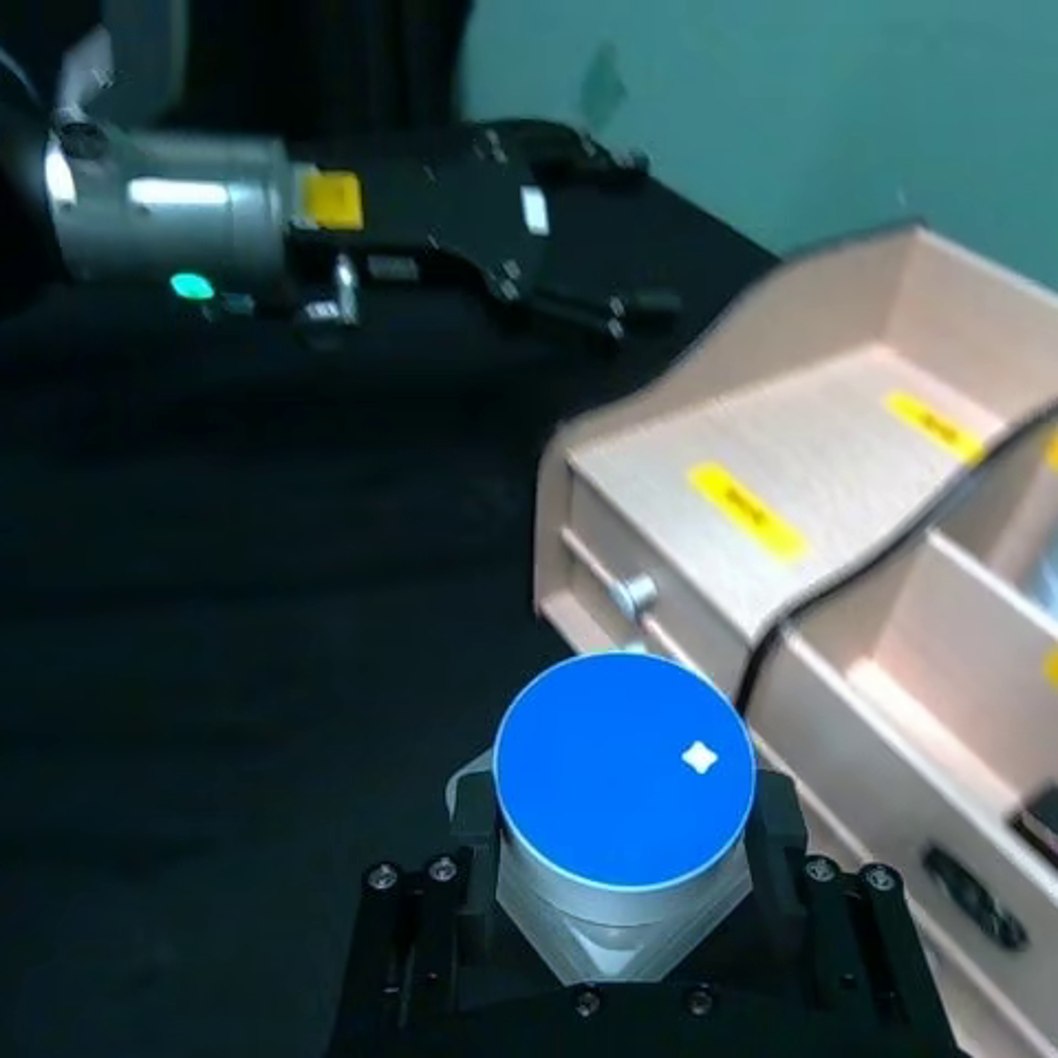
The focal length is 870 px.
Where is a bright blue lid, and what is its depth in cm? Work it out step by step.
Position in the image: (624, 768)
Edge pixels: (494, 772), (754, 772)
Span in pixels = 754 - 494 = 260 px
Real span: about 4.6 cm
Depth = focal length * real span / span in pixels = 870 * 4.6 / 260 = 15.4 cm
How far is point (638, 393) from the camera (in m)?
0.323
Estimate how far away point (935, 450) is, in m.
0.336
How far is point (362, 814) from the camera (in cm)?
29.8
